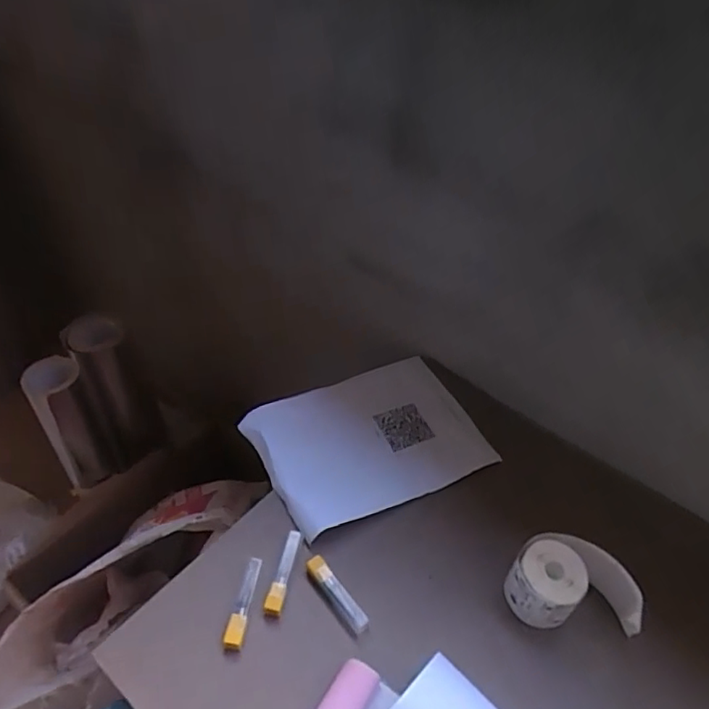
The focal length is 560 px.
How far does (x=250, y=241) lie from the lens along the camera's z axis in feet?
3.873

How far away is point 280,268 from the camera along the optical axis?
51.78 inches

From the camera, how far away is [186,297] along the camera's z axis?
4.440ft

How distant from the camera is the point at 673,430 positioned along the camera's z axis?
26.12 inches

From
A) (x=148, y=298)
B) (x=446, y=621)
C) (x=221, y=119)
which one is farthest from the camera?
(x=148, y=298)

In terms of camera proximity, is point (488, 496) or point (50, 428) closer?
point (488, 496)

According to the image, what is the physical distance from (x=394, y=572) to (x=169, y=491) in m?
0.731

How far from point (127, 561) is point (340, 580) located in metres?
0.609

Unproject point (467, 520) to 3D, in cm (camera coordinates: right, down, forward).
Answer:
(13.4, 19.6, 66.6)

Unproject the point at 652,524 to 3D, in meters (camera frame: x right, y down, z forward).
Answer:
(0.345, 0.197, 0.653)

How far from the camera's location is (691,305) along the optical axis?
2.001 ft

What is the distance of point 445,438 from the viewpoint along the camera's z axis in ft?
2.461

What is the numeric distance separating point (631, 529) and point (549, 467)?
11.0 centimetres

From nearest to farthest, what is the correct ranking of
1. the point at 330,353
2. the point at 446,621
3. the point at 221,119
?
the point at 446,621 < the point at 221,119 < the point at 330,353

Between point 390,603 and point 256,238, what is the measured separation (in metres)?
0.801

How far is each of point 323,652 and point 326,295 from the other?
1030mm

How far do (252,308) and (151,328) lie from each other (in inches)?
10.40

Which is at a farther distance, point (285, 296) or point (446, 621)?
point (285, 296)

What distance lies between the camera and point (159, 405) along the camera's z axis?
63.18 inches

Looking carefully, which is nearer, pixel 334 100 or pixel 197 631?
pixel 197 631

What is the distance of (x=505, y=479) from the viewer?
2.306ft

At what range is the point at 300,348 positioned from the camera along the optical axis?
1679mm

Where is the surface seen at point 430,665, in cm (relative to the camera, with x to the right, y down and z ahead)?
(6.4, 26.5, 48.0)
